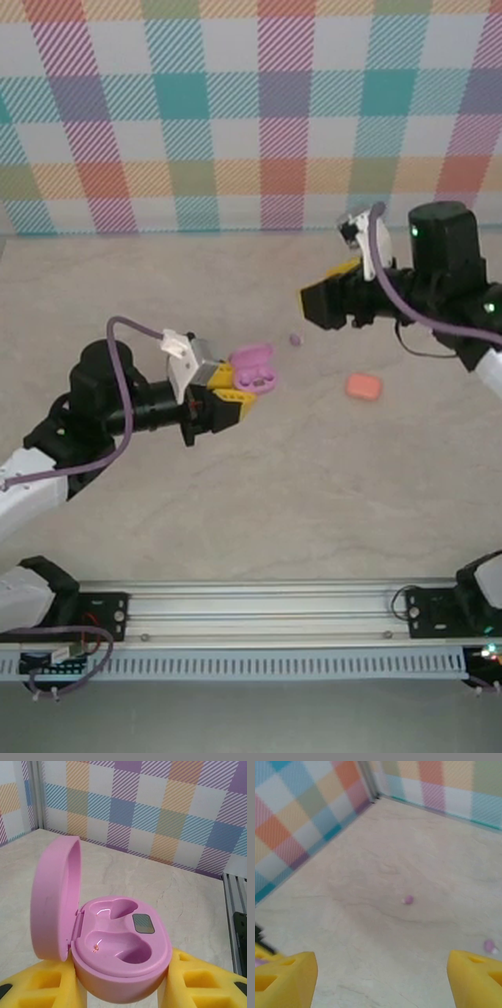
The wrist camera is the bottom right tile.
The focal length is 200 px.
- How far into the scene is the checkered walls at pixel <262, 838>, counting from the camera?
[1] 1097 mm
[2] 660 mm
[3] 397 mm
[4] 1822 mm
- [2]
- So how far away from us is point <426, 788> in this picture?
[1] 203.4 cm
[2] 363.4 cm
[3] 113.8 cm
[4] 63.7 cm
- [4]
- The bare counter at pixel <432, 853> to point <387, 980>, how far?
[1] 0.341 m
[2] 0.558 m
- [1]
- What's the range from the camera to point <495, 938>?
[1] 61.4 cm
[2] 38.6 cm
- [2]
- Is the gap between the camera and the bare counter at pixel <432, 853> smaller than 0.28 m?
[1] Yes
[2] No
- [2]
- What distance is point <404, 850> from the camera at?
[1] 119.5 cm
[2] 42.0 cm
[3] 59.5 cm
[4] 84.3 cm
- [3]
